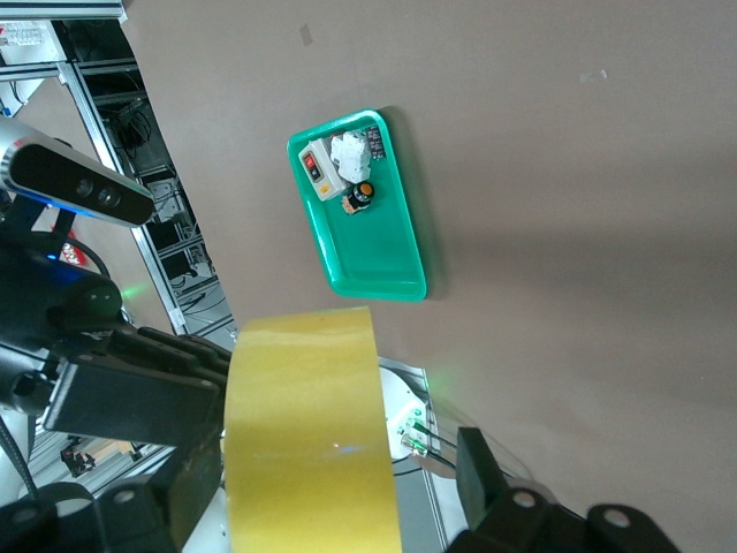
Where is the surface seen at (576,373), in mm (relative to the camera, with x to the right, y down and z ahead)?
(309, 144, 669)

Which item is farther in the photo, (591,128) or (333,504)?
(591,128)

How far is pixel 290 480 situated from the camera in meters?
0.13

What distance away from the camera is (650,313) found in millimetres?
559

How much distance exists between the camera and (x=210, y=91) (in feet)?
3.36

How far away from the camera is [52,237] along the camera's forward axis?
0.760 ft

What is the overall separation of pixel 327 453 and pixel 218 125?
1.08 m

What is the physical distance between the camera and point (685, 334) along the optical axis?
541mm

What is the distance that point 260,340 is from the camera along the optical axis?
15.8 centimetres

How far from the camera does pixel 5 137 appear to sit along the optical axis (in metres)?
0.17

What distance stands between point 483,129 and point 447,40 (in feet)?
0.41

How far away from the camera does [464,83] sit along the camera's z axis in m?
0.60

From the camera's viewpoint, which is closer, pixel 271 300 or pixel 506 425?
pixel 506 425

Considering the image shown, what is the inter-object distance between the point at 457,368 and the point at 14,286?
0.74 metres

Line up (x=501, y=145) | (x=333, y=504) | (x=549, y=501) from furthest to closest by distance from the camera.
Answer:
(x=501, y=145)
(x=333, y=504)
(x=549, y=501)

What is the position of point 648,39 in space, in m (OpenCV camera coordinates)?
(0.283, -0.243, 0.450)

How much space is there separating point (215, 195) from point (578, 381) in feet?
3.24

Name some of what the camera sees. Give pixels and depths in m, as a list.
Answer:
- tape (312, 444): 0.134 m
